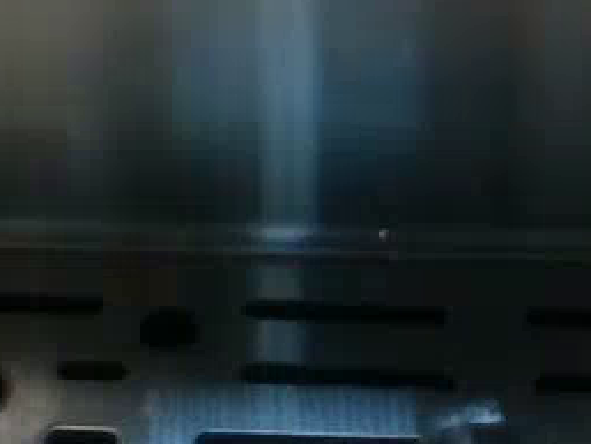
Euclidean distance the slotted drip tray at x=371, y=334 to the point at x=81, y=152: 61 mm
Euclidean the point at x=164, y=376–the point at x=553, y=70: 83 mm
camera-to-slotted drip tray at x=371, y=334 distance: 244 mm
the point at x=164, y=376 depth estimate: 235 mm
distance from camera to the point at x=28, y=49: 238 mm
